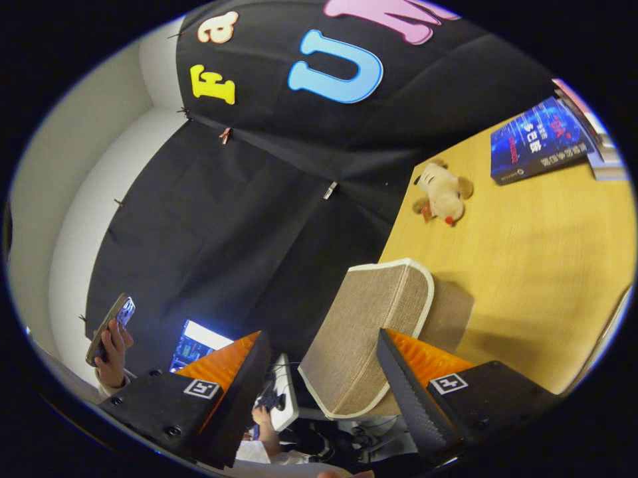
farther object (the small plush dog located at (444, 192) | pixel (163, 152))	pixel (163, 152)
range to the lit screen located at (196, 345)	76cm
excess range of pixel (201, 222) relative to pixel (434, 193)	54cm
straight-line distance pixel (201, 222) to the black cloth wall located at (239, 219)	22cm
line length the lit screen located at (196, 345) to the small plush dog located at (444, 192)	114cm
pixel (163, 152) distance from pixel (314, 314)	150cm
the black cloth wall located at (239, 219) depth estimate	104cm
